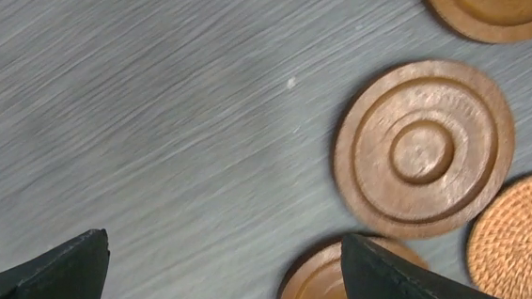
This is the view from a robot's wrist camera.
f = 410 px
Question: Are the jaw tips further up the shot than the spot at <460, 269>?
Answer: Yep

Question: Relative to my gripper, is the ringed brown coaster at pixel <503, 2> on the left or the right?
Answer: Right

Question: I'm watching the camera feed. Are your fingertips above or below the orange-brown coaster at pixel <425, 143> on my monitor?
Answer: Below

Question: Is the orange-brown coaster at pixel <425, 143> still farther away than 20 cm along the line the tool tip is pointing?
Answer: Nope

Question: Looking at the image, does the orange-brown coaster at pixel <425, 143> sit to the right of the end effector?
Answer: Yep

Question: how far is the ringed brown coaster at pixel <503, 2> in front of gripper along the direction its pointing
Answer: Around 140 mm

